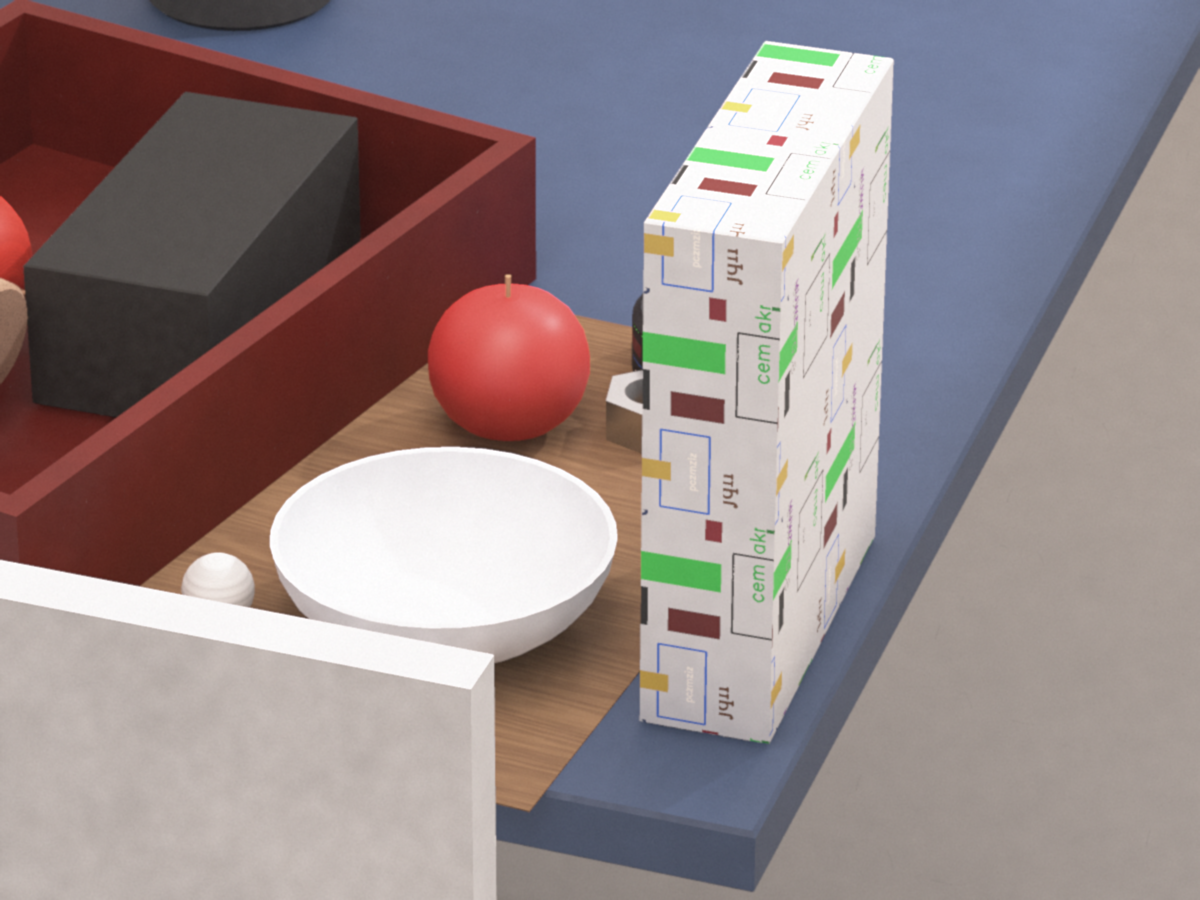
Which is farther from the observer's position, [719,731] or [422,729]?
[719,731]

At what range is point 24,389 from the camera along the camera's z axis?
6.837 ft

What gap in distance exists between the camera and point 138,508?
6.323ft

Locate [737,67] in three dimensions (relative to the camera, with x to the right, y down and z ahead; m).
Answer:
(0.071, -0.199, 2.386)

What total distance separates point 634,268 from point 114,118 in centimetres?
27.5

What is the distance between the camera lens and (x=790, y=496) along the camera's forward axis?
1809 millimetres

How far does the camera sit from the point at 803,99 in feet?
6.011

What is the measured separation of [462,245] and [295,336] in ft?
0.449

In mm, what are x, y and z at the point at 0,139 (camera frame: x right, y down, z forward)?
(-296, -154, 2274)

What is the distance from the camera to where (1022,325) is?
2.147 metres

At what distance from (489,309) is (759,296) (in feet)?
0.983

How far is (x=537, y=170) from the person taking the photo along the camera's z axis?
228.3 centimetres

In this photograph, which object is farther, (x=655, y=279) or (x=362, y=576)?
(x=362, y=576)

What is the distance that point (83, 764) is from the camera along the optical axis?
143.9 centimetres

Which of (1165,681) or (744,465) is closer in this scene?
(744,465)

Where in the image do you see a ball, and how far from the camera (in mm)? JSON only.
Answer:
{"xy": [219, 580], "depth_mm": 1899}

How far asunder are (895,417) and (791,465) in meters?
0.277

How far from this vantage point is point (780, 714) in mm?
1853
